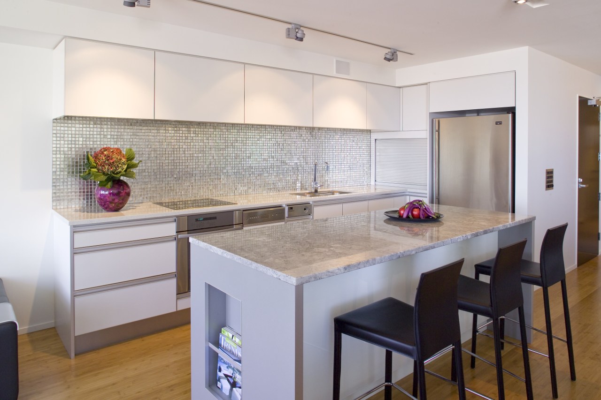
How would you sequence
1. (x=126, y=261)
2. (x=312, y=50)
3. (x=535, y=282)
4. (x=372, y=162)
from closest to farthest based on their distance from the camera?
(x=535, y=282) → (x=126, y=261) → (x=312, y=50) → (x=372, y=162)

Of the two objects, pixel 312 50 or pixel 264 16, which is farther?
pixel 312 50

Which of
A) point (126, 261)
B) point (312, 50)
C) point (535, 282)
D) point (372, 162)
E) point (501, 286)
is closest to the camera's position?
point (501, 286)

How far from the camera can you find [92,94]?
123 inches

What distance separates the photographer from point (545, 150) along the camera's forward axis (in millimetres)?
4496

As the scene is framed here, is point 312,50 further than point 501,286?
Yes

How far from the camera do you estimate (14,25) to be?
2832mm

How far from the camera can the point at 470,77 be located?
15.1 feet

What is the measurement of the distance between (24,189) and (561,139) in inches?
207

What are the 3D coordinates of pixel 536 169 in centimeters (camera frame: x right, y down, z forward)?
(238, -30, 436)

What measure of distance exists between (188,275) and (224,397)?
60.5 inches

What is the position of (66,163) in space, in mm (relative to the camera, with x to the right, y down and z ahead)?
(-1862, -291, 3436)

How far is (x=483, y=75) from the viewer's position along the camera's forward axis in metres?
4.51

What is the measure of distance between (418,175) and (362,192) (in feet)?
2.96

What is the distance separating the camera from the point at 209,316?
7.04 ft

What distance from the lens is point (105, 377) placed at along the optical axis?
8.89 feet

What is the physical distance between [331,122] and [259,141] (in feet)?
2.70

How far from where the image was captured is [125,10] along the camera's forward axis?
3.12 meters

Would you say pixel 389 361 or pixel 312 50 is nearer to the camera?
pixel 389 361

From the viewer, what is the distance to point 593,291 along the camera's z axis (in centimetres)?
433

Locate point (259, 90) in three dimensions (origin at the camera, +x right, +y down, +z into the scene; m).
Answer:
(-0.38, -1.02, 4.04)

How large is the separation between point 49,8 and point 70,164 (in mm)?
1150

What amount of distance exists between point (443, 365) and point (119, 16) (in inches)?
133
